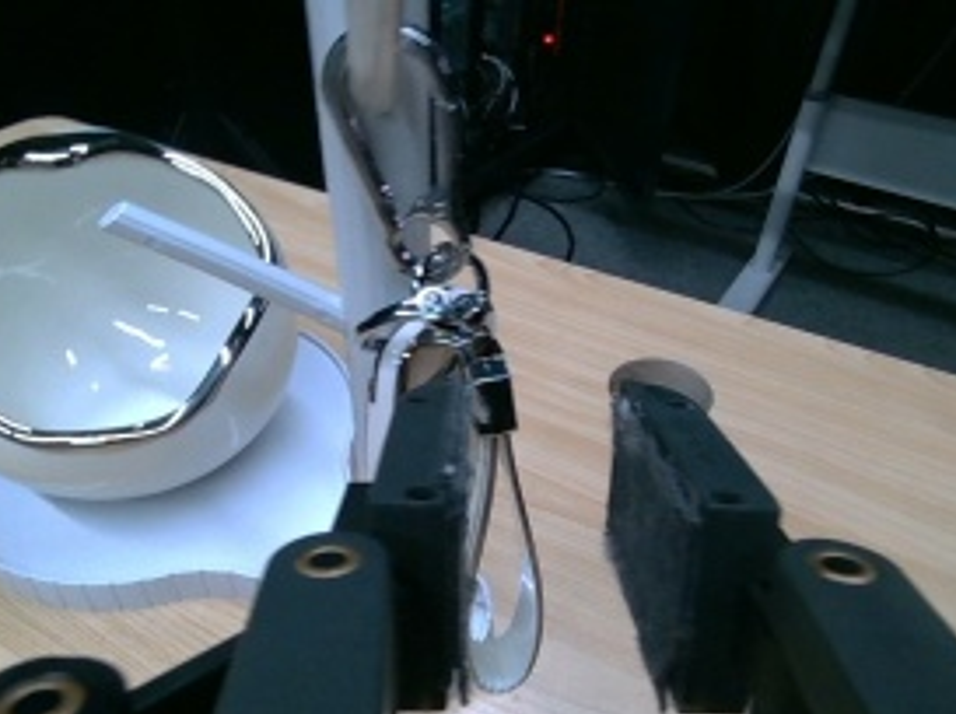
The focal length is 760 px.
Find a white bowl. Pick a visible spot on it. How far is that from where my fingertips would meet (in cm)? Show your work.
Where the fingertips would meet: pixel (538, 463), depth ≈ 11.2 cm
White bowl: pixel (99, 362), depth ≈ 31.5 cm
Forward = object depth - fingertip depth = 31.5 - 11.2 = 20.3 cm
Right of the fingertips ≈ -16.6 cm
Down from the fingertips ≈ -3.0 cm
Straight-line distance = sqrt(forward^2 + right^2 + down^2) = sqrt(20.3^2 + (-16.6)^2 + (-3.0)^2) = 26.4 cm
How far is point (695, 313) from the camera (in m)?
0.41
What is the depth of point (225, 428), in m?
0.26
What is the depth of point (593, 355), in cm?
38.3
